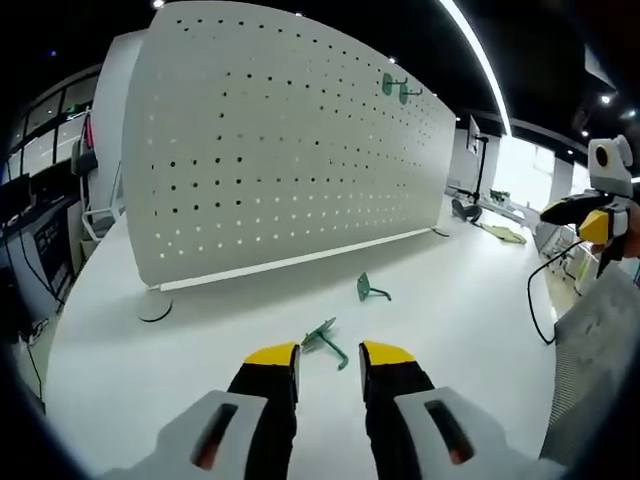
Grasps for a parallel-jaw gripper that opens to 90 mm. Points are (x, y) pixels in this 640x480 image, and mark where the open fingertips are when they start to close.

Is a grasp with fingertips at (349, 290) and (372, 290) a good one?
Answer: Yes

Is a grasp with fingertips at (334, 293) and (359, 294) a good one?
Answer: No

